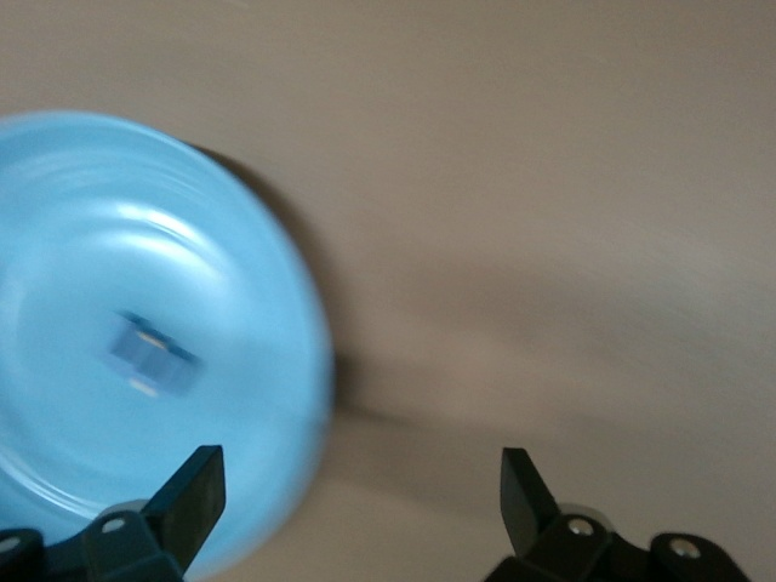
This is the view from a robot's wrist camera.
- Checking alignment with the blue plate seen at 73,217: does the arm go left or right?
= left
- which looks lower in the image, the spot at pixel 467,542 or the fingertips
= the spot at pixel 467,542
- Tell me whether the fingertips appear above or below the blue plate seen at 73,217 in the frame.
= below
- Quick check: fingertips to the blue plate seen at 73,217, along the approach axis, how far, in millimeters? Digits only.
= 52
